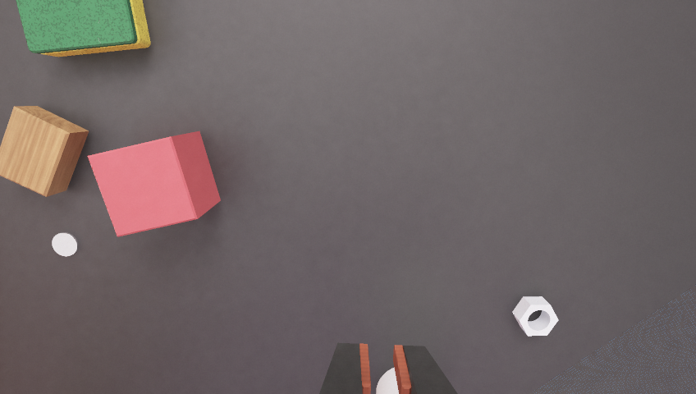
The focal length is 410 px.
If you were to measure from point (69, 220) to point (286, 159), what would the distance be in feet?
0.545

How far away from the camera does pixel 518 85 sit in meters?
0.283

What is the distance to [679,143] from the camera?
29.4cm

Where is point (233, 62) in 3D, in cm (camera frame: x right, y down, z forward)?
(-7.7, -9.1, 27.7)

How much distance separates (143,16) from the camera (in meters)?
0.265

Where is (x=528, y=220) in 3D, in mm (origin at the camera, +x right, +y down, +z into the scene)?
(135, 17, 305)

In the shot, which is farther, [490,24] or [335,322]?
[335,322]

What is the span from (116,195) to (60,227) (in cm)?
9.6

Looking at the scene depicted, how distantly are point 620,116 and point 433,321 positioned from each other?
7.92 inches

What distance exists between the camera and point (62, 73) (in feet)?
0.909

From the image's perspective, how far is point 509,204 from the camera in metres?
0.302

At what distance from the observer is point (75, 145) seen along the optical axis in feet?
0.911

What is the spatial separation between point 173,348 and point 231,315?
2.18 inches

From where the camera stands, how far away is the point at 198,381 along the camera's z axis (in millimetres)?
331

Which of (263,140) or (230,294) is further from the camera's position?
(230,294)

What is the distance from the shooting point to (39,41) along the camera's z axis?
249 millimetres

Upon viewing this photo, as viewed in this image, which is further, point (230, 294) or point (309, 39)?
point (230, 294)
